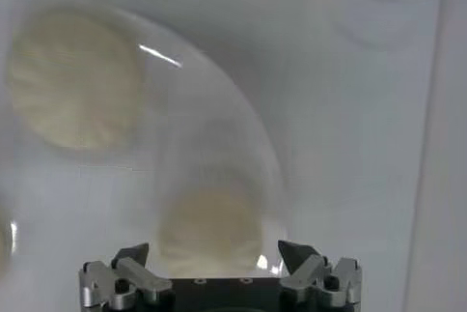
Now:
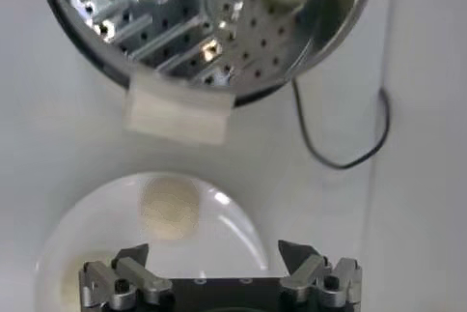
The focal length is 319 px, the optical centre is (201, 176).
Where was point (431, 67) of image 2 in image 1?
out of view
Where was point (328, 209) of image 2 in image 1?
[372, 84]
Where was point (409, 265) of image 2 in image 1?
out of view
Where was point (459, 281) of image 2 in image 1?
out of view
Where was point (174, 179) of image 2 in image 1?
[78, 14]
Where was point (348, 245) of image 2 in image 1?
[403, 145]
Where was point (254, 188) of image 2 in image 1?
[246, 47]
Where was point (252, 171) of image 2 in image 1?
[240, 12]
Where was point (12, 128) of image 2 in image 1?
out of view
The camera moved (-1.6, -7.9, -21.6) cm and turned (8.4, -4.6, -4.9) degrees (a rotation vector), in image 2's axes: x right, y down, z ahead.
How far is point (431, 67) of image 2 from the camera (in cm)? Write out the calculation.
Match in image 1: out of view, so can't triangulate
Depth: about 54.0 cm
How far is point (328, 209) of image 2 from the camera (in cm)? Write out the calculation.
Match in image 1: (372, 84)
Lens distortion: small
Corrected for the turn = (372, 84) rotated by (-8.4, 4.6, 4.9) degrees = (407, 146)
Disparity in x = 407 - 328 = 79 px
Pixels from centre = 407 - 201 = 206 px
Depth = (focal length * move right - pixels from centre * move ahead) / disparity = (319 * (-1.6) - 206 * (-21.6)) / 79 = (-510.4 - (-4449.6)) / 79 = 3939.2 / 79 = 49.9 cm
